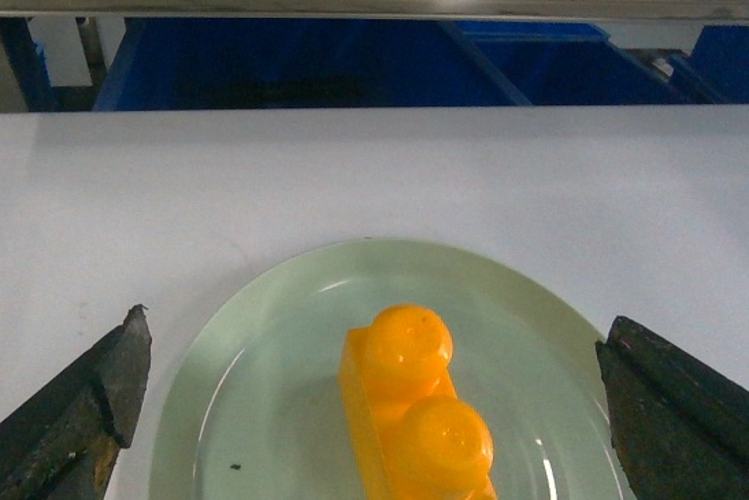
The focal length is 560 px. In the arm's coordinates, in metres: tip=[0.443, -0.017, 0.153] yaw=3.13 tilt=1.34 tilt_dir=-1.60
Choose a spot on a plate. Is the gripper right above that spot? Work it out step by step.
Plate: pixel (270, 402)
Spot straight below the gripper: below the picture
Offset right in the picture ≈ -0.024 m
Offset up in the picture ≈ 0.049 m
Picture right, in the arm's axes = (cos(yaw), sin(yaw)) = (cos(3.13), sin(3.13)) = (-1.000, 0.012)
Picture up, in the arm's axes = (-sin(yaw), cos(yaw)) = (-0.012, -1.000)
Move = offset right × picture right + offset up × picture up = -0.024 × (-1.000, 0.012) + 0.049 × (-0.012, -1.000) = (0.023, -0.049) m
New position = tip + move = (0.443, -0.017) + (0.023, -0.049) = (0.466, -0.066) m
Distance to move = √(0.023² + (-0.049)²) = 0.054 m
Lined up (within 0.02 m)? 0.054 ≥ 0.02, so no
